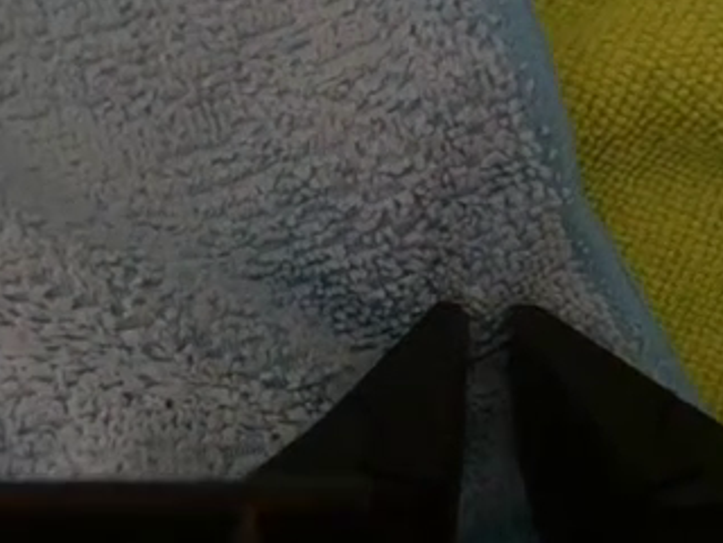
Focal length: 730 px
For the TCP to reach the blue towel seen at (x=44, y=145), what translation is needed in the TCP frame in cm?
The arm brings its fingertips to the blue towel seen at (x=44, y=145) by translating the gripper 6.4 cm to the left, 3.1 cm up and 0.1 cm forward.

